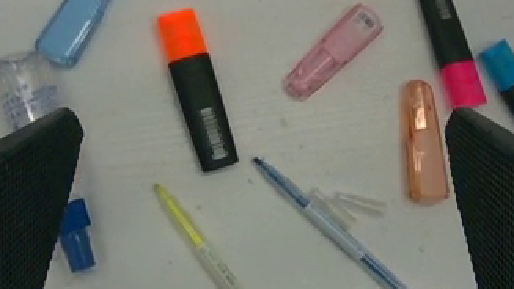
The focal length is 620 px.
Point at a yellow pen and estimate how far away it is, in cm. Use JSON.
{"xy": [227, 283], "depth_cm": 36.3}
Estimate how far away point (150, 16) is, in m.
0.408
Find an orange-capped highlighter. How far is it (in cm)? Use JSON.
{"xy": [195, 88], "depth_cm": 38.6}
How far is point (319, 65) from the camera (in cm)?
41.6
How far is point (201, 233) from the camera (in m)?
0.374
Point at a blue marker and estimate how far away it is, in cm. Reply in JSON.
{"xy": [74, 234], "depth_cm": 33.6}
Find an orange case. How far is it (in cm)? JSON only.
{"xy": [422, 140], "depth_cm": 41.9}
